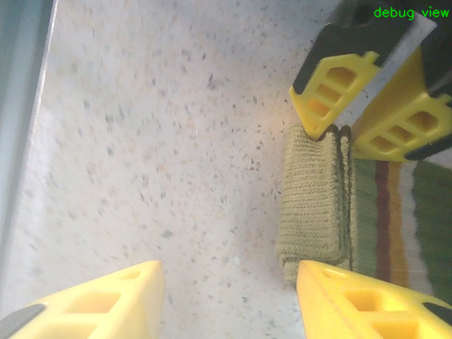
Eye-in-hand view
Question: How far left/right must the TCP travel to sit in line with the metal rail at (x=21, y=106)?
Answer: From here, 96 mm left.

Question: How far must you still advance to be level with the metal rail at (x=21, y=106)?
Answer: It's 57 mm.

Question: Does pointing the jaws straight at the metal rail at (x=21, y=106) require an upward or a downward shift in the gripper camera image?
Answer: Go up to aim at the metal rail at (x=21, y=106).

